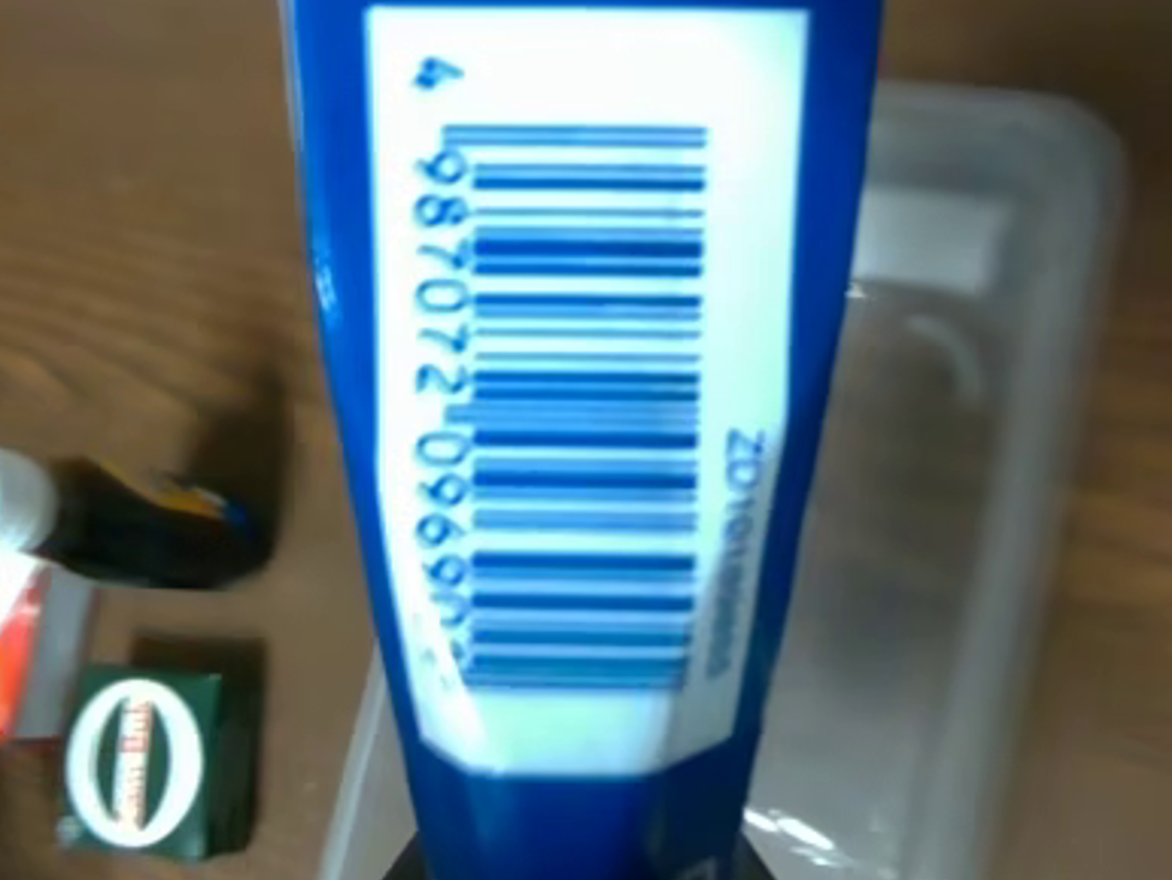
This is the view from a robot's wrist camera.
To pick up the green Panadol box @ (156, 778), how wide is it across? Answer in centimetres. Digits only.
6.8
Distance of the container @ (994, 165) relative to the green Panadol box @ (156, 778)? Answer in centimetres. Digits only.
33.1
